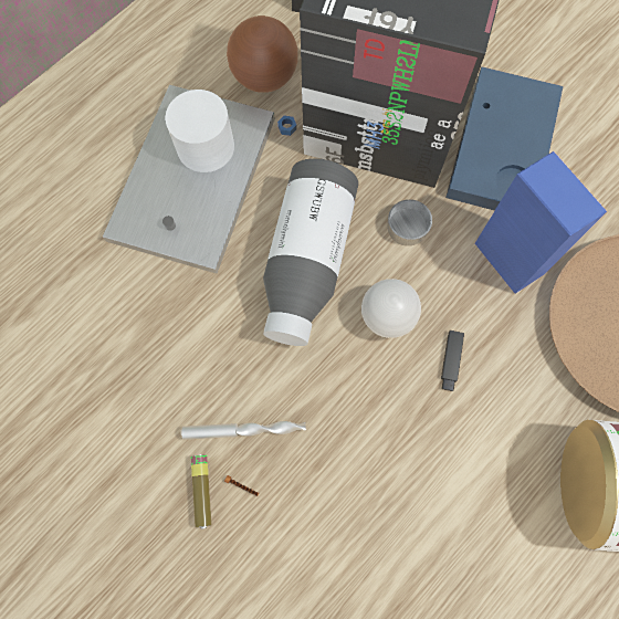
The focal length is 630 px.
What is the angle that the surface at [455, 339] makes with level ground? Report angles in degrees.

1 degree

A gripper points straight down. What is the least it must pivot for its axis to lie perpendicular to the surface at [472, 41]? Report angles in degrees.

0 degrees

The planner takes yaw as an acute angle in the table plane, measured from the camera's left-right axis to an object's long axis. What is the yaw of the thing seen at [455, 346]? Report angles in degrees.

78 degrees

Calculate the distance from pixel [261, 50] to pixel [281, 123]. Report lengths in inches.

2.2 inches

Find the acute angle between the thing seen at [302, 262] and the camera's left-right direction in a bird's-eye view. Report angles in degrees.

77 degrees

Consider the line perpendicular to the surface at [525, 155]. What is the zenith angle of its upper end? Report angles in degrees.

0 degrees

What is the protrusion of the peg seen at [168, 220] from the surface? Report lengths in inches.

0.3 inches

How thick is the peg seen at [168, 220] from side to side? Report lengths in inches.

0.3 inches

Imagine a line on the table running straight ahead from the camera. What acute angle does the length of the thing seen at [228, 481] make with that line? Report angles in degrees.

63 degrees

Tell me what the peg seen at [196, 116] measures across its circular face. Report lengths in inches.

1.7 inches

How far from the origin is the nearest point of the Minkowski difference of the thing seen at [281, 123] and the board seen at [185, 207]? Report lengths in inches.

0.2 inches

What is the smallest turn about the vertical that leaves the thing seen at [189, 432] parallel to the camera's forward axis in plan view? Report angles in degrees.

88 degrees

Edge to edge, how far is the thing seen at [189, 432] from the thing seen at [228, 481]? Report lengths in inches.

1.0 inches

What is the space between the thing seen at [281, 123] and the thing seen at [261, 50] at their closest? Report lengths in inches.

0.8 inches

